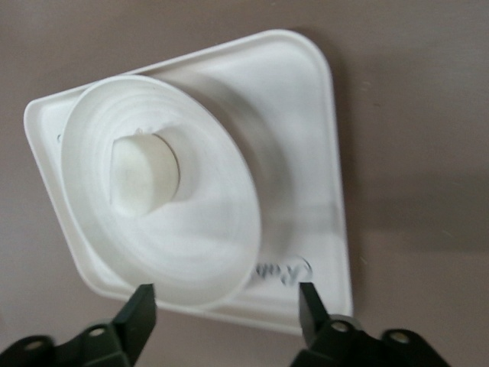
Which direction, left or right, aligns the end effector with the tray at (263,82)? right
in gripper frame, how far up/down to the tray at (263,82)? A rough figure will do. 123 mm up
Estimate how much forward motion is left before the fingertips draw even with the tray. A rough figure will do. around 47 mm
